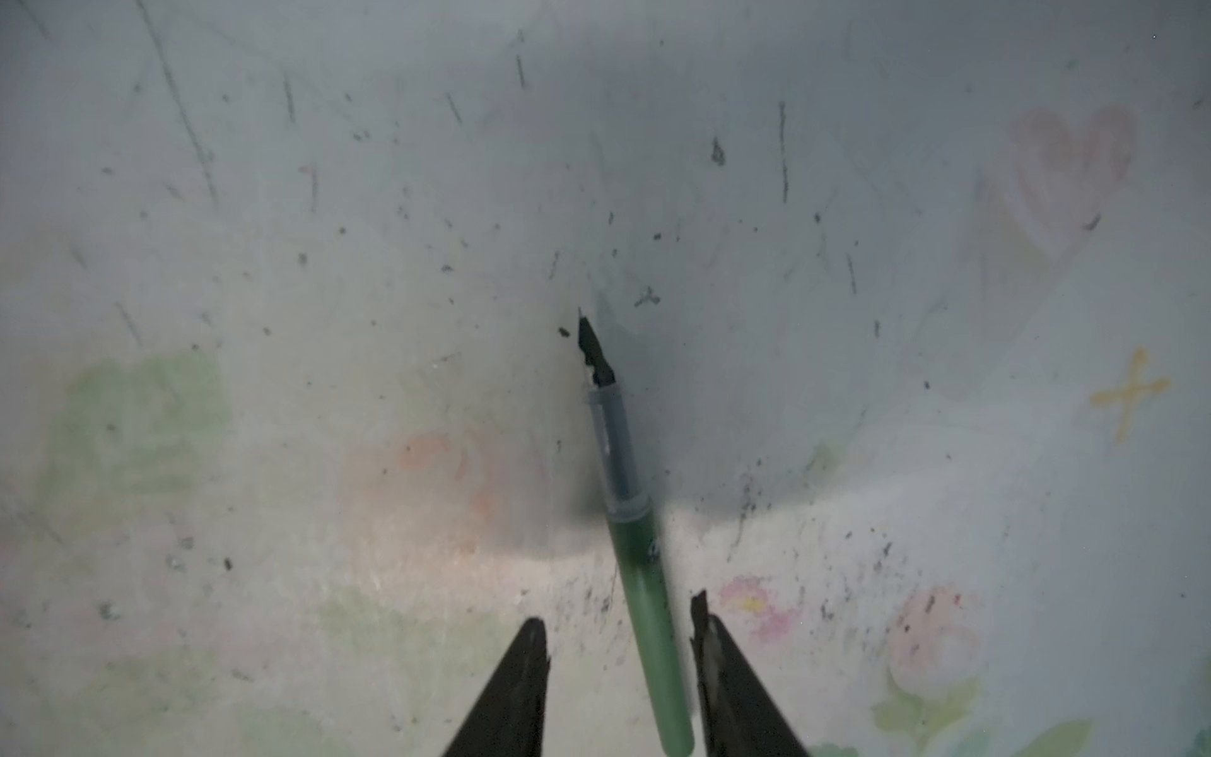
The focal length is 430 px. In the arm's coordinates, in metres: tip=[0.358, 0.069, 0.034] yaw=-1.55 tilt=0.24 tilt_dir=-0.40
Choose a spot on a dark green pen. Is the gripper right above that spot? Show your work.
Dark green pen: at (628, 503)
Going straight down, the gripper lands at: (603, 575)
Offset right in the image ≈ 0.005 m
Offset up in the image ≈ 0.024 m
Image right, in the arm's axes = (cos(yaw), sin(yaw)) = (cos(-1.55), sin(-1.55)) = (0.021, -1.000)
Image up, in the arm's axes = (-sin(yaw), cos(yaw)) = (1.000, 0.021)
Move = offset right * image right + offset up * image up = 0.005 * (0.021, -1.000) + 0.024 * (1.000, 0.021) = (0.024, -0.004) m
Goal = tip + move = (0.358, 0.069) + (0.024, -0.004) = (0.382, 0.065) m
Distance to move = sqrt(0.024^2 + (-0.004)^2) = 0.024 m
Lined up (within 0.02 m)? 0.024 >= 0.02, so no
